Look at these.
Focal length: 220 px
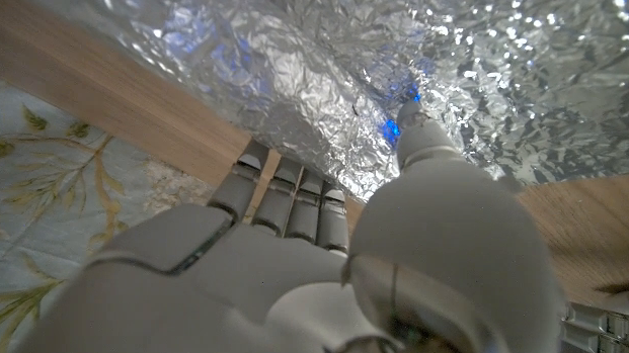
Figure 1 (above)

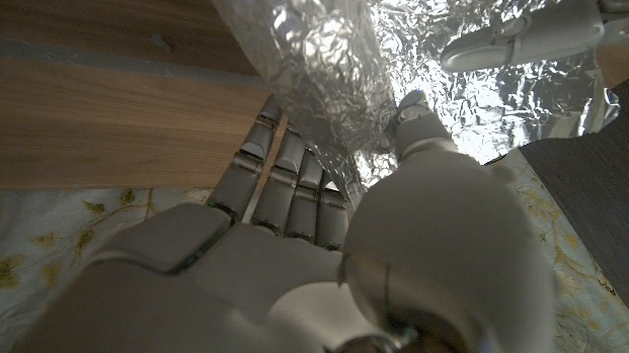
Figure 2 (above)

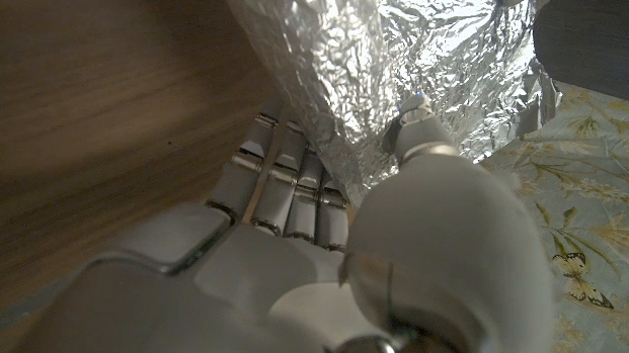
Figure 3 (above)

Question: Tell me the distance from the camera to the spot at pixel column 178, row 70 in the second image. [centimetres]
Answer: About 27 cm.

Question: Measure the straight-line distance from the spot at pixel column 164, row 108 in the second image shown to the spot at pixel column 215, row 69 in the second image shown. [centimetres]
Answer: About 9 cm.

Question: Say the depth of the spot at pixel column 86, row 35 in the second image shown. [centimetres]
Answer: About 22 cm.

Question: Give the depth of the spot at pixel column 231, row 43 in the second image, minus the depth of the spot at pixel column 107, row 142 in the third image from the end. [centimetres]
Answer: -12 cm.

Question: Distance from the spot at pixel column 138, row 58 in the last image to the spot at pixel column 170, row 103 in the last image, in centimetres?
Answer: About 3 cm.

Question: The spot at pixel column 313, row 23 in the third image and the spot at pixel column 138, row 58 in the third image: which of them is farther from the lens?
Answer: The spot at pixel column 138, row 58 in the third image.

